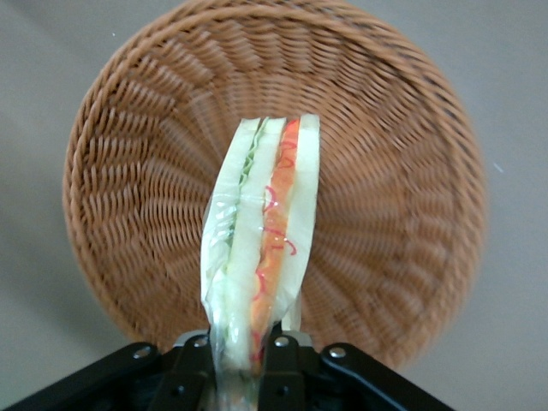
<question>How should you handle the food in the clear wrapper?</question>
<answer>I should grip it gently so the soft bread isn't squashed and the filling stays in place.</answer>
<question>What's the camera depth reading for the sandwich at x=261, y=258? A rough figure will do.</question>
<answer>135 mm</answer>
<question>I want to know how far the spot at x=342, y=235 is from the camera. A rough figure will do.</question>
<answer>271 mm</answer>
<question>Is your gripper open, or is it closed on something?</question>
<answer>My gripper is closed on the wrapped item between its fingers.</answer>
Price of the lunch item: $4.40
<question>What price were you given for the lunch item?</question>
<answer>The price I was given for the lunch item is $4.40.</answer>
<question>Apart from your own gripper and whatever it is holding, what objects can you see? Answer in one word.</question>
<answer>Basket</answer>
